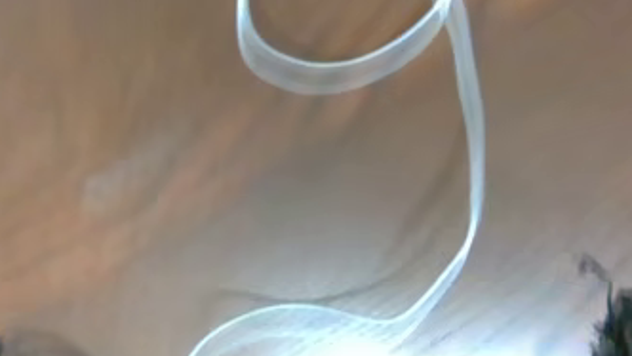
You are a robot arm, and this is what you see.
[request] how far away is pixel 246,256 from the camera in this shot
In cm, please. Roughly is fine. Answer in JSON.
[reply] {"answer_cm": 39}
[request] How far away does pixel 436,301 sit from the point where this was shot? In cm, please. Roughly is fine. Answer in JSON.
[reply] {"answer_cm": 37}
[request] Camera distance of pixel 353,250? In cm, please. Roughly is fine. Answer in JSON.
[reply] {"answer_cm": 38}
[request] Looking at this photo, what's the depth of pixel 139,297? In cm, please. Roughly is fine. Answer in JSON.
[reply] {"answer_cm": 40}
